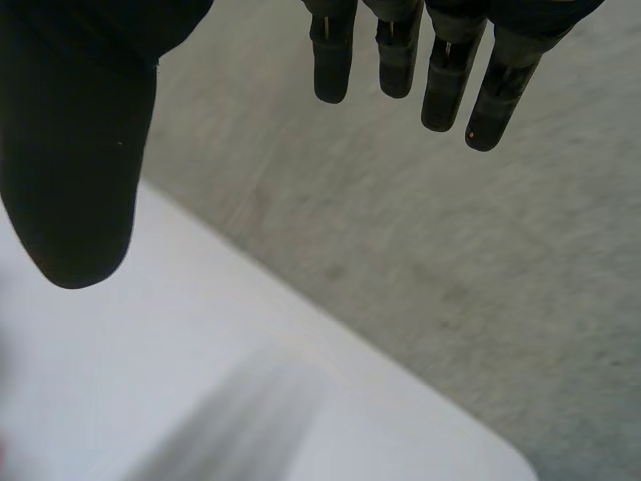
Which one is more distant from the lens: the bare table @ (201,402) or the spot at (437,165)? spot at (437,165)
